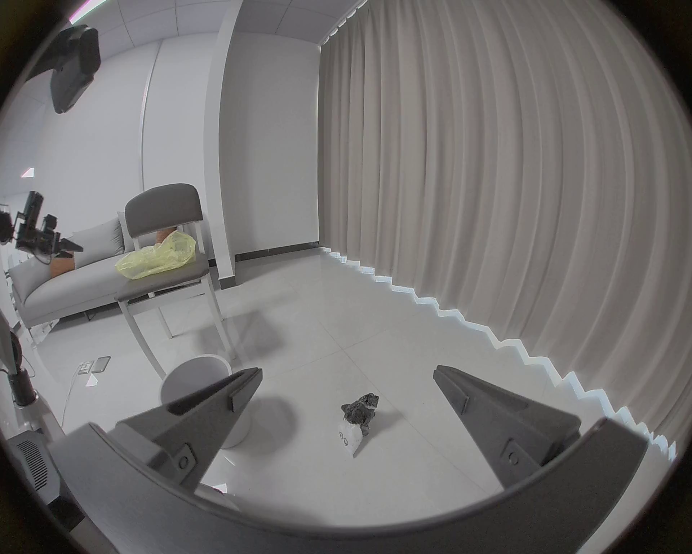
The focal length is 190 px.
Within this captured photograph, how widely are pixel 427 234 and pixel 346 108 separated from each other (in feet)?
4.92

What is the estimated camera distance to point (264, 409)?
54.4 cm

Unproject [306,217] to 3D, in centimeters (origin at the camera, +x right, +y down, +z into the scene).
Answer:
(-49.0, -76.4, 230.5)

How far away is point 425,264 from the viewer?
1136 millimetres

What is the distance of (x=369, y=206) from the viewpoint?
152.3 centimetres

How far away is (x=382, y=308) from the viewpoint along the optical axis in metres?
1.16

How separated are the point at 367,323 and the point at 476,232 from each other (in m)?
0.77

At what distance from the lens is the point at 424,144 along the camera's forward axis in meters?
0.98

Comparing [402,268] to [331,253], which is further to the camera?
[331,253]

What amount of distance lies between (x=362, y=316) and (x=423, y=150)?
1.11 m

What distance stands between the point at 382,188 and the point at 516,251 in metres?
0.98

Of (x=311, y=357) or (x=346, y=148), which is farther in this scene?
(x=346, y=148)

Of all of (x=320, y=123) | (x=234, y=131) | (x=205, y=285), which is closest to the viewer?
(x=205, y=285)

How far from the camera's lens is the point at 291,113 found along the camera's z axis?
1.74 m

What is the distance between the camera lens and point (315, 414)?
54.5cm

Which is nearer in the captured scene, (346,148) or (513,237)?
(513,237)

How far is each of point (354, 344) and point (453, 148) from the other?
3.930 feet

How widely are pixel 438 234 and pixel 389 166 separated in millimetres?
636

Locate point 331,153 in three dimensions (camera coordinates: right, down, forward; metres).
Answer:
(-0.154, -1.353, 1.821)

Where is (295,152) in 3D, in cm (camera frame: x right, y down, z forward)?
(-59.2, -150.1, 194.6)

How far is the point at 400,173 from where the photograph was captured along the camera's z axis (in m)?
1.13

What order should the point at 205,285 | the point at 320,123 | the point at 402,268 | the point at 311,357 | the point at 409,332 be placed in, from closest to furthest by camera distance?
the point at 205,285
the point at 311,357
the point at 409,332
the point at 402,268
the point at 320,123

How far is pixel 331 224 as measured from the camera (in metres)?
2.10
